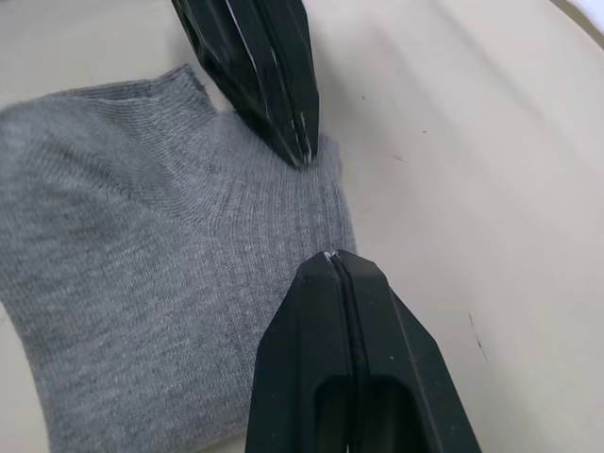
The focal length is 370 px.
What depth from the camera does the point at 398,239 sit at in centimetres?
11.4

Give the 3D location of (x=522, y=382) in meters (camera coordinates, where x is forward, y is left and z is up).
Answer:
(0.098, -0.059, -0.043)

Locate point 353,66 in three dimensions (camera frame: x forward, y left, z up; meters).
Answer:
(0.155, -0.022, 0.066)

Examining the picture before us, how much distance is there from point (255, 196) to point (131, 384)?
0.057 m

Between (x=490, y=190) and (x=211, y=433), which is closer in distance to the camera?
(x=211, y=433)

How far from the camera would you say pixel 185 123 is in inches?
4.84

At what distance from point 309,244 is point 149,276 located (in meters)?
0.042

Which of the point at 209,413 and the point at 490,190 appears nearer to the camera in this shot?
the point at 209,413

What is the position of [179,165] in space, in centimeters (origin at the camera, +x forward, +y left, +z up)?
(11.4, 3.8, 1.8)

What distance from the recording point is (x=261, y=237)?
10.1 centimetres

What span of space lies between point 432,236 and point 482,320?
28 mm

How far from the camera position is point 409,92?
0.149m

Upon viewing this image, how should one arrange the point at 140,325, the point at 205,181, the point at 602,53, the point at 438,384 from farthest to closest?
the point at 602,53 > the point at 205,181 > the point at 140,325 > the point at 438,384

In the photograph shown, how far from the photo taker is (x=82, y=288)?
0.277 ft

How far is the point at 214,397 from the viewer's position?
0.078 meters

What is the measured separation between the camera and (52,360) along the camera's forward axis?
0.259 feet

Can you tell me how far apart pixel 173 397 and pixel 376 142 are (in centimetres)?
10.3

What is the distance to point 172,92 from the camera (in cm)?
12.8

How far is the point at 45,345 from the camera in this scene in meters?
0.080

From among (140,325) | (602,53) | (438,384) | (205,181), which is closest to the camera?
(438,384)

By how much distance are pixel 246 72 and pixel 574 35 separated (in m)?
0.169

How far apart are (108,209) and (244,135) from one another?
0.160ft

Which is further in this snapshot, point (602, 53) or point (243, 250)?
point (602, 53)
